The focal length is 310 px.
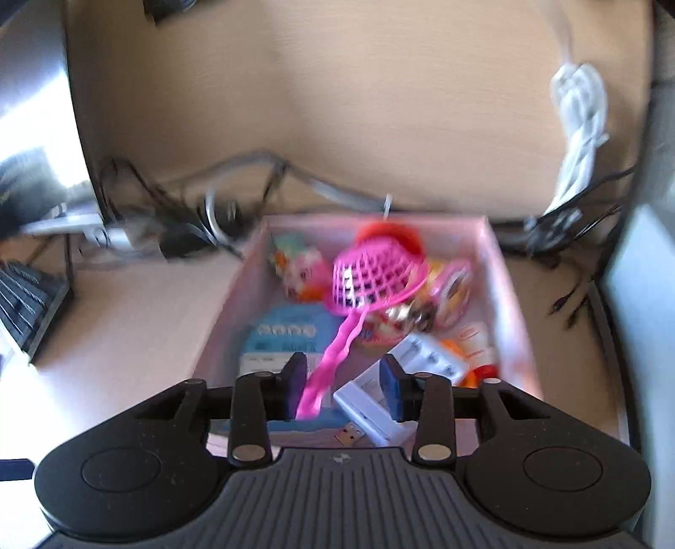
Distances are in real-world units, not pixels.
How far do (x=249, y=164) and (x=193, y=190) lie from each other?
0.381 ft

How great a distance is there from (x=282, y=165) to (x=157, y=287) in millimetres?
207

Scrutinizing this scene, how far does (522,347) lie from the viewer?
0.512 ft

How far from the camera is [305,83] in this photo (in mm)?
272

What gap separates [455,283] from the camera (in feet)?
0.750

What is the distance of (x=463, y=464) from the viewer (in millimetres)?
51

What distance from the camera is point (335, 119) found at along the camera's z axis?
0.292 meters

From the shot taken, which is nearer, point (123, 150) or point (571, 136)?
point (571, 136)

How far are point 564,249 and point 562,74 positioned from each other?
18.5 cm

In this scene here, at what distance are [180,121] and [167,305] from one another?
23.8 cm

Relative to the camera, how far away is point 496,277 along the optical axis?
0.210m

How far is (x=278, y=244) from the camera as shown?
27.0 centimetres

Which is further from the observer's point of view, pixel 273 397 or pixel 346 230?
pixel 346 230

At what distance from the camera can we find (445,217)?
24.9cm

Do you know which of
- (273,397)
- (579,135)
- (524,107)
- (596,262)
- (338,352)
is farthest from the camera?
(596,262)

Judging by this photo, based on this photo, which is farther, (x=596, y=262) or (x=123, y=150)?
(x=123, y=150)

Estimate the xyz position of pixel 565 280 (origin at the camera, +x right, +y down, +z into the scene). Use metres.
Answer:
(0.236, -0.003, 0.267)

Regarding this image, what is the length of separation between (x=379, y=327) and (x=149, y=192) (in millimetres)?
443

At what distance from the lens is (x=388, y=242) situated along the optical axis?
0.729 feet

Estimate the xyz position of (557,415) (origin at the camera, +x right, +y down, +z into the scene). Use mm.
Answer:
(54, 33, 59)

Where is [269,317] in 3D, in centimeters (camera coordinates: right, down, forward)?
(-5.0, 2.5, 22.0)

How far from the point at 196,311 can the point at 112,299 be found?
15.2cm

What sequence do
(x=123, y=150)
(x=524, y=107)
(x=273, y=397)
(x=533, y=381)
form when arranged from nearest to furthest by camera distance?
(x=273, y=397) → (x=533, y=381) → (x=524, y=107) → (x=123, y=150)
